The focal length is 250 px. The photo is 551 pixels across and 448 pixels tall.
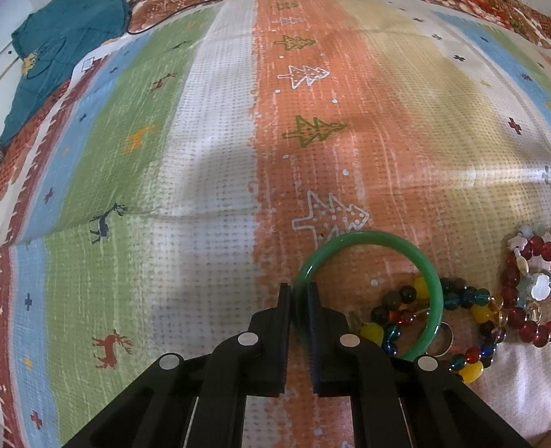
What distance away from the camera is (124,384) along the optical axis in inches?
4.11

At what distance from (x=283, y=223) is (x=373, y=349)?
85 mm

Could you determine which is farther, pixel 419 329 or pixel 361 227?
pixel 361 227

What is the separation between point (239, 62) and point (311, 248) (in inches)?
7.50

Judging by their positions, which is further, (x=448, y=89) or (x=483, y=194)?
(x=448, y=89)

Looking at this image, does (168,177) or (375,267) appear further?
(168,177)

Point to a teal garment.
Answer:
[63,33]

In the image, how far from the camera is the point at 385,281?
116 mm

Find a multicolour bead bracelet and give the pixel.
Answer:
(475,311)

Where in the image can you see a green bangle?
(375, 239)

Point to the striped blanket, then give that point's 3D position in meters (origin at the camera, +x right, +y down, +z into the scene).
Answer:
(220,164), at (-0.035, -0.037, 0.154)

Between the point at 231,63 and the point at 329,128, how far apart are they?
129 millimetres

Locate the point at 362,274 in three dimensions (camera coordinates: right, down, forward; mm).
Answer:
(43, 25, 120)

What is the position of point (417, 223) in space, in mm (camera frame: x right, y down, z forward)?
(78, -1, 125)

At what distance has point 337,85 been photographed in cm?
17.6

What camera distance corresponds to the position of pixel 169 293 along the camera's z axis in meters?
0.123

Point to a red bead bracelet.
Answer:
(540, 329)

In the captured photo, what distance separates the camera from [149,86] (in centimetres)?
21.6

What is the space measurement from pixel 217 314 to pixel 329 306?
0.181ft

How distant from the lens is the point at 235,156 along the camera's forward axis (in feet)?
0.510

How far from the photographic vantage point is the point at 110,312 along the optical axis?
12.3 centimetres

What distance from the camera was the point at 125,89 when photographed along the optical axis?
0.748ft
